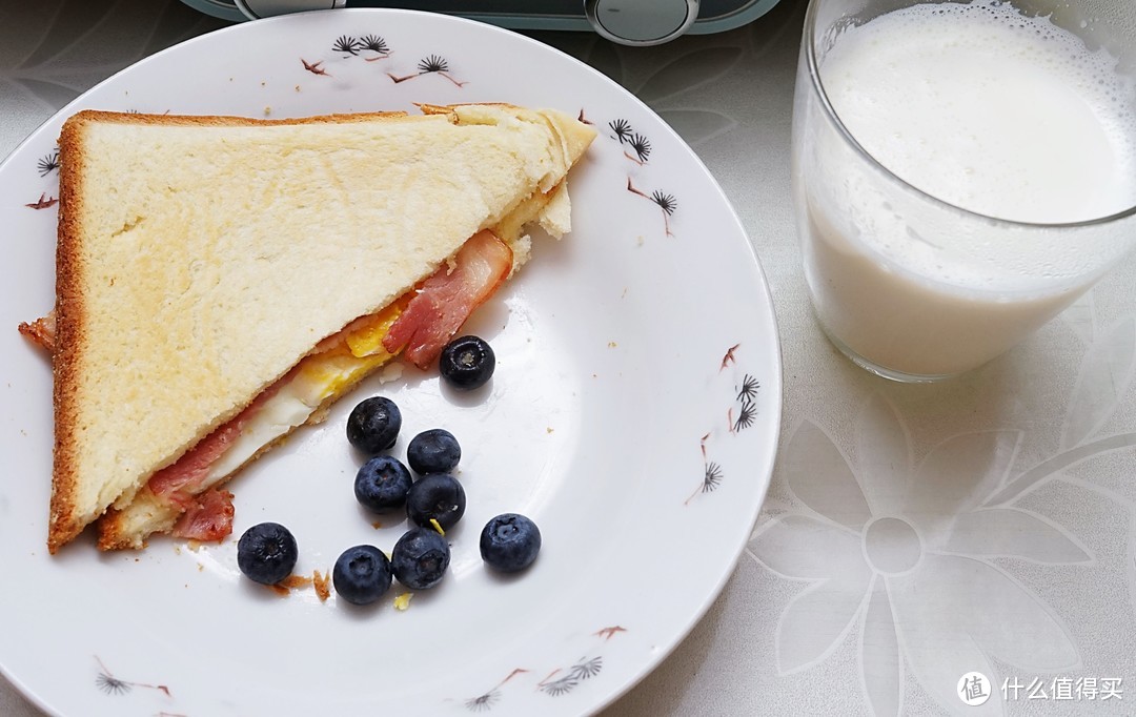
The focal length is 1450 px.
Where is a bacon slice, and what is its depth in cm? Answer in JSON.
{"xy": [206, 454], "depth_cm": 34.6}
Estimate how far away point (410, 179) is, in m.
0.363
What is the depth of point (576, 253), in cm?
36.9
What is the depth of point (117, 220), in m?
0.353
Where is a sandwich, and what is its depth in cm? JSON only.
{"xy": [266, 286], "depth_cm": 35.4}
